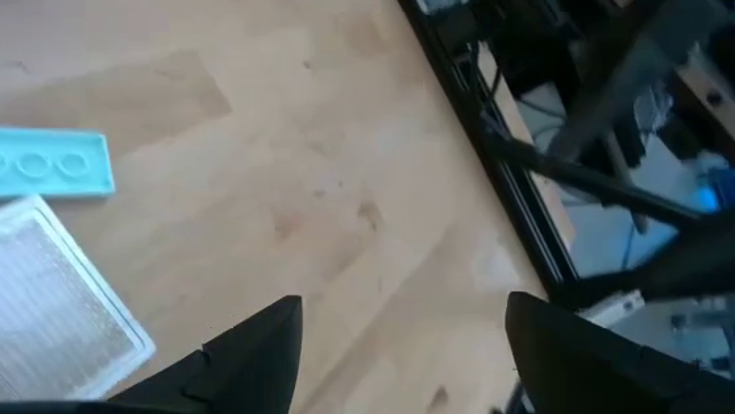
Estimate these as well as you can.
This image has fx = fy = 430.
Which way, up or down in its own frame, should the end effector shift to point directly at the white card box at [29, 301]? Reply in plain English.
To aim directly at the white card box at [29, 301], the end effector must shift, in its own frame, down.
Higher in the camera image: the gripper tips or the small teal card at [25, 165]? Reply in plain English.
In the camera image, the small teal card at [25, 165] appears higher than the gripper tips.
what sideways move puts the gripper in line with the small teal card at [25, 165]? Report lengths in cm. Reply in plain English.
The side offset from the fingertips to the small teal card at [25, 165] works out to 16.8 centimeters left.
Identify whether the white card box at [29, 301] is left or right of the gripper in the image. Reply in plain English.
With the gripper as reference, the white card box at [29, 301] sits to the left.
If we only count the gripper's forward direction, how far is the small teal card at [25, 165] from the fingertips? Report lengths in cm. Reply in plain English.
Ignoring sideways offset, the small teal card at [25, 165] is ahead of the fingertips along the gripper's axis by 9.9 centimeters.
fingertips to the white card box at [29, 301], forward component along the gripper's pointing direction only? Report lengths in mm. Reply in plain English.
For the fingertips to be even with the white card box at [29, 301], the arm must advance 62 millimeters.
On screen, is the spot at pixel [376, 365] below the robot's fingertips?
Yes.
